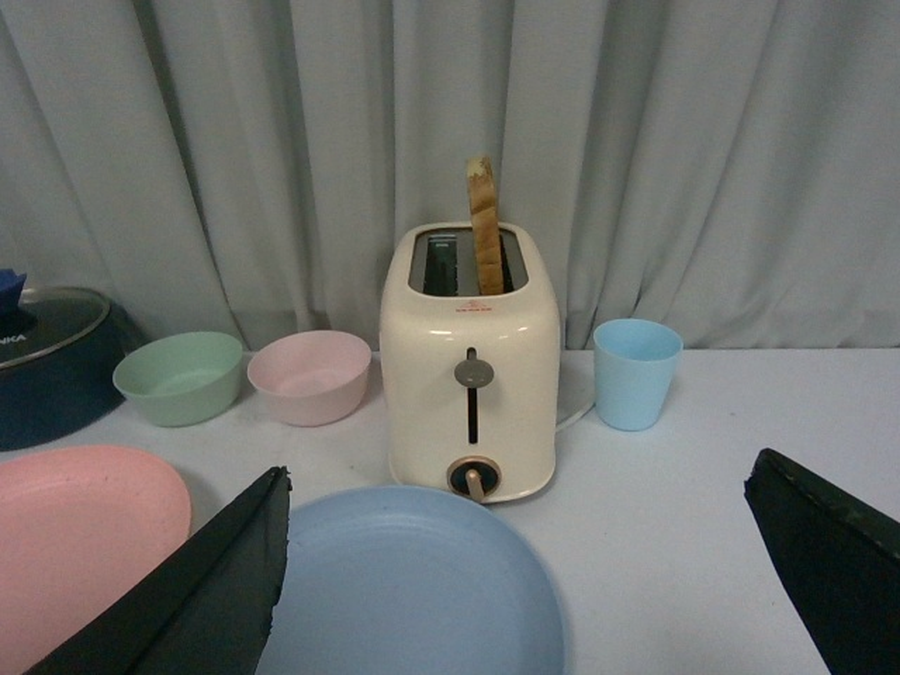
Query: Which object is farther from the gripper's fingertips in 3D space, the cream toaster or the pink plate at <92, 513>?
Result: The pink plate
Query: with the blue plate at <408, 580> as reference, is the bread slice up or down in the image
Result: Up
Query: The gripper should line up with the blue cup; which way should it move sideways?
Result: Right
Query: Need to move the gripper away from the blue plate at <408, 580> — which way sideways should it go?
Result: Right
Query: Would the gripper fingertips overshoot the blue plate at <408, 580> given a forward move of 30 cm?
Result: Yes
Query: Looking at this image, is the blue cup placed to the right or the left of the bread slice?
Result: Right
Query: If the gripper travels 70 cm the way it's pointing, do its fingertips stop short of the point level with the blue cup?
Result: No
